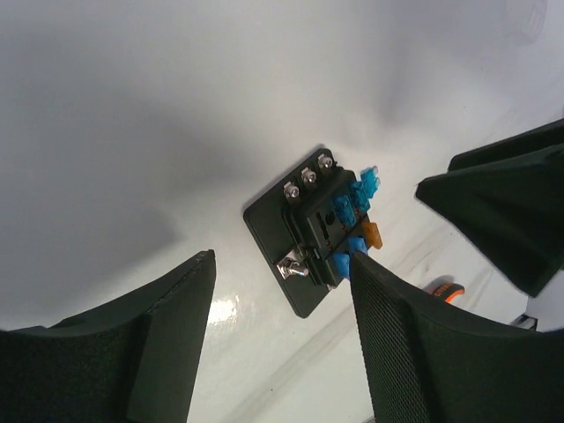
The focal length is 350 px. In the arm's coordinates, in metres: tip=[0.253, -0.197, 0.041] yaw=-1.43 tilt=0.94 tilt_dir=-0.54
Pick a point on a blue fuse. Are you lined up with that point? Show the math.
Blue fuse: at (344, 207)
Where the gripper would land, going straight down: (219, 236)
Offset right in the picture ≈ 0.060 m
Offset up in the picture ≈ 0.013 m
Picture right, in the arm's axes = (cos(yaw), sin(yaw)) = (cos(-1.43), sin(-1.43)) = (0.140, -0.990)
Picture up, in the arm's axes = (-sin(yaw), cos(yaw)) = (0.990, 0.140)
Move = offset right × picture right + offset up × picture up = 0.060 × (0.140, -0.990) + 0.013 × (0.990, 0.140) = (0.021, -0.058) m
Target = tip + move = (0.253, -0.197) + (0.021, -0.058) = (0.274, -0.255) m
Distance to move = √(0.021² + (-0.058)²) = 0.062 m
Lined up (within 0.02 m)? 0.062 ≥ 0.02, so no
